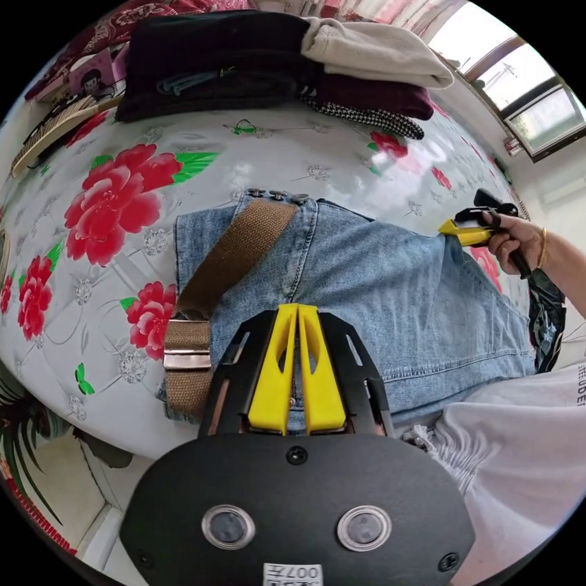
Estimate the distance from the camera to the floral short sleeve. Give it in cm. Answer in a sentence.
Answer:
I'd need a view that shows the floral short sleeve, and this one doesn't.
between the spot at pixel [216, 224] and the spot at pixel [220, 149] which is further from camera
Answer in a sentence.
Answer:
It would be the spot at pixel [220, 149].
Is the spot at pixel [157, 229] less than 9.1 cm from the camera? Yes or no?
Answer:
no
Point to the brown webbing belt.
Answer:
[223, 273]
